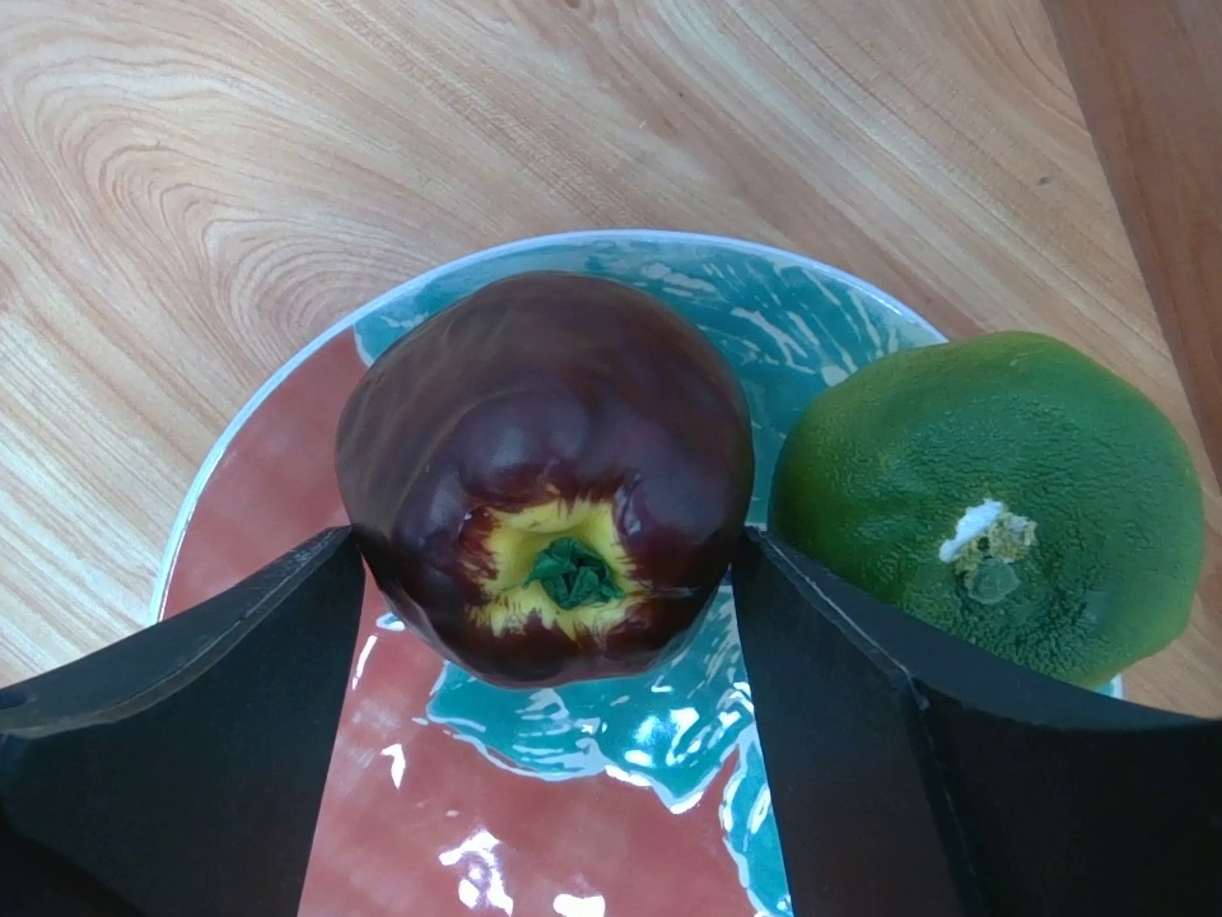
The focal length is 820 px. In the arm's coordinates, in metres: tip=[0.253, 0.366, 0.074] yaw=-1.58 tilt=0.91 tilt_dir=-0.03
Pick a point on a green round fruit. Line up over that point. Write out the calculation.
Green round fruit: pixel (990, 501)
Going straight down, the gripper lands at: (543, 550)
Offset right in the picture ≈ 0.072 m
Offset up in the picture ≈ 0.009 m
Picture right, in the arm's axes = (cos(yaw), sin(yaw)) = (cos(-1.58), sin(-1.58)) = (-0.009, -1.000)
Picture up, in the arm's axes = (-sin(yaw), cos(yaw)) = (1.000, -0.009)
Move = offset right × picture right + offset up × picture up = 0.072 × (-0.009, -1.000) + 0.009 × (1.000, -0.009) = (0.008, -0.072) m
New position = tip + move = (0.253, 0.366) + (0.008, -0.072) = (0.261, 0.294) m
Distance to move = √(0.008² + (-0.072)²) = 0.072 m
Lined up already (within 0.02 m)? 0.072 ≥ 0.02, so no
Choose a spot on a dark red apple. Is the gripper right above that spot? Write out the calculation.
Dark red apple: pixel (546, 488)
Going straight down, the gripper lands at: (543, 550)
Offset right in the picture ≈ 0.000 m
Offset up in the picture ≈ 0.011 m
Picture right, in the arm's axes = (cos(yaw), sin(yaw)) = (cos(-1.58), sin(-1.58)) = (-0.009, -1.000)
Picture up, in the arm's axes = (-sin(yaw), cos(yaw)) = (1.000, -0.009)
Move = offset right × picture right + offset up × picture up = 0.000 × (-0.009, -1.000) + 0.011 × (1.000, -0.009) = (0.011, 0.000) m
New position = tip + move = (0.253, 0.366) + (0.011, 0.000) = (0.264, 0.366) m
Distance to move = √(0.011² + 0.000²) = 0.011 m
Lined up (within 0.02 m)? 0.011 < 0.02, so yes
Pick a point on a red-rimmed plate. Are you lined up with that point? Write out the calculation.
Red-rimmed plate: pixel (508, 822)
Going straight down, the gripper lands at: (543, 550)
Offset right in the picture ≈ -0.009 m
Offset up in the picture ≈ -0.070 m
Picture right, in the arm's axes = (cos(yaw), sin(yaw)) = (cos(-1.58), sin(-1.58)) = (-0.009, -1.000)
Picture up, in the arm's axes = (-sin(yaw), cos(yaw)) = (1.000, -0.009)
Move = offset right × picture right + offset up × picture up = -0.009 × (-0.009, -1.000) + (-0.070) × (1.000, -0.009) = (-0.070, 0.010) m
New position = tip + move = (0.253, 0.366) + (-0.070, 0.010) = (0.183, 0.376) m
Distance to move = √((-0.070)² + 0.010²) = 0.071 m
Lined up (within 0.02 m)? 0.071 ≥ 0.02, so no
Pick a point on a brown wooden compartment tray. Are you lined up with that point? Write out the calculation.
Brown wooden compartment tray: pixel (1216, 268)
Going straight down, the gripper lands at: (543, 550)
Offset right in the picture ≈ 0.153 m
Offset up in the picture ≈ 0.058 m
Picture right, in the arm's axes = (cos(yaw), sin(yaw)) = (cos(-1.58), sin(-1.58)) = (-0.009, -1.000)
Picture up, in the arm's axes = (-sin(yaw), cos(yaw)) = (1.000, -0.009)
Move = offset right × picture right + offset up × picture up = 0.153 × (-0.009, -1.000) + 0.058 × (1.000, -0.009) = (0.057, -0.154) m
New position = tip + move = (0.253, 0.366) + (0.057, -0.154) = (0.310, 0.212) m
Distance to move = √(0.057² + (-0.154)²) = 0.164 m
Lined up (within 0.02 m)? 0.164 ≥ 0.02, so no
